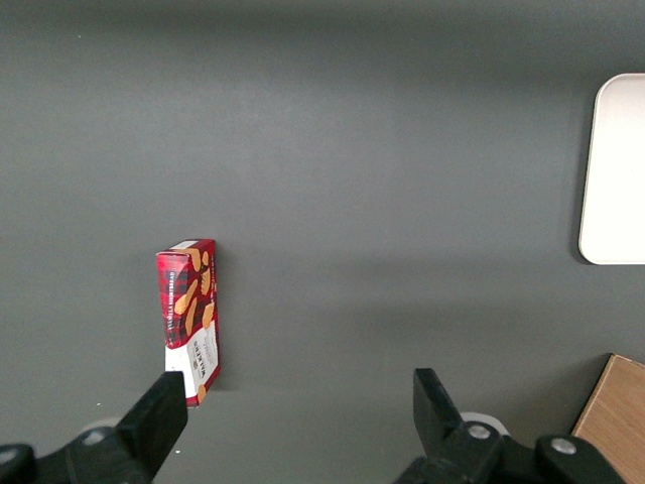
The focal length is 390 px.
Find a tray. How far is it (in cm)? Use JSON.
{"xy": [615, 171], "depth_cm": 53.3}
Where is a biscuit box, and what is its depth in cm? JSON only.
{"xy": [188, 321], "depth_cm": 47.0}
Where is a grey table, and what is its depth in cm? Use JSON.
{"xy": [383, 151], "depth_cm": 52.5}
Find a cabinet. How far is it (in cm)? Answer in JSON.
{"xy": [617, 425], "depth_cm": 52.9}
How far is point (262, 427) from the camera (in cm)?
58.7
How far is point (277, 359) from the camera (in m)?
0.571
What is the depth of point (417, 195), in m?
0.535
